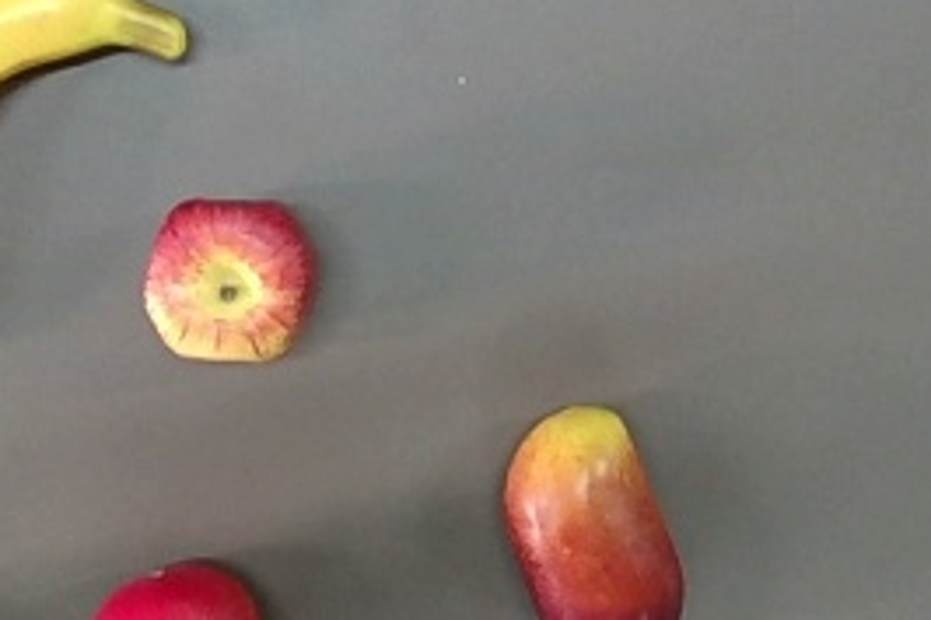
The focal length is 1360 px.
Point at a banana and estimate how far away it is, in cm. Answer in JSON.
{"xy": [12, 22], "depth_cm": 51.2}
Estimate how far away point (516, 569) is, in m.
0.602
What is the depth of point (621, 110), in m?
0.557
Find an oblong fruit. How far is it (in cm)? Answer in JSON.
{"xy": [596, 548], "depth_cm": 54.4}
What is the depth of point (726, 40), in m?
0.551
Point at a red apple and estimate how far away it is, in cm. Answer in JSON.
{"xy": [229, 267], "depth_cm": 51.1}
